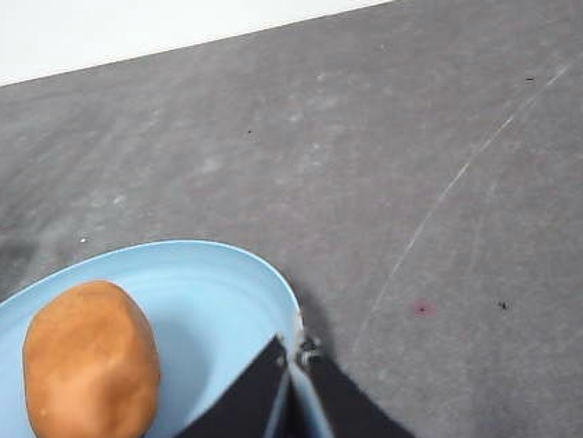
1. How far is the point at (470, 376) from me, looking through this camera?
262 mm.
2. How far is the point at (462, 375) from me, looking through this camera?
263 mm.
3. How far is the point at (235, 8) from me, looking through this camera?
754 mm.
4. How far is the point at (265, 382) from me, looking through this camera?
103 mm.
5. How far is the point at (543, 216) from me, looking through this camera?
335 mm.
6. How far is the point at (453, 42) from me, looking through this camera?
572 mm.
